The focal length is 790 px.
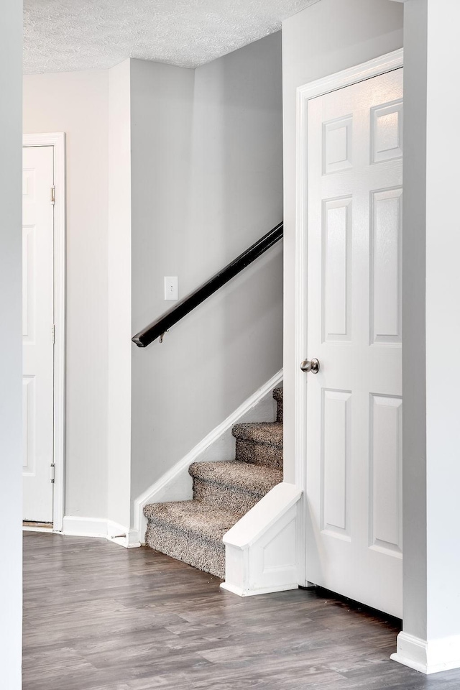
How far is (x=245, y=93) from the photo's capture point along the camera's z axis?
4320mm

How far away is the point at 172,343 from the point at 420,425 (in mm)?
1854

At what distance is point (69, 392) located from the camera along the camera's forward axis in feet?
14.0

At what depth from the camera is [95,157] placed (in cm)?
422

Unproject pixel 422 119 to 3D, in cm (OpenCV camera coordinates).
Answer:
(61, -71, 250)

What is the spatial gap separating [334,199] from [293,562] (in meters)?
1.49

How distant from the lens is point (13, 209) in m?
1.86

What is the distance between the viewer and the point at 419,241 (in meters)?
2.52

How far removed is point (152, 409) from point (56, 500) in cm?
76

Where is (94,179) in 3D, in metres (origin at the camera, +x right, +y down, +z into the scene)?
(-0.72, -0.88, 4.22)

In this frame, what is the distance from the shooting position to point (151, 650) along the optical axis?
260cm

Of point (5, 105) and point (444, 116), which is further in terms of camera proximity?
point (444, 116)

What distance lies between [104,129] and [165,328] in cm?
114

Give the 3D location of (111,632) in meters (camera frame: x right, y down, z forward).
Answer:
(-0.41, 1.00, 2.77)

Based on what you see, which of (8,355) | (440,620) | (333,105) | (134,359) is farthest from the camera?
(134,359)

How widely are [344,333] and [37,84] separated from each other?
2.34 meters

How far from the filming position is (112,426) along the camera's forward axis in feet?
13.6

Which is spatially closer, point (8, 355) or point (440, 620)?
point (8, 355)

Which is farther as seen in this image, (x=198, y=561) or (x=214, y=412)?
(x=214, y=412)

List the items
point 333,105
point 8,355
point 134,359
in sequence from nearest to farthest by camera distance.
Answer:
point 8,355 < point 333,105 < point 134,359

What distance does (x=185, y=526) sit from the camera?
3635 millimetres

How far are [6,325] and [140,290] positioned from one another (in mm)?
2179

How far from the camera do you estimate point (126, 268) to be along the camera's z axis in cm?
402
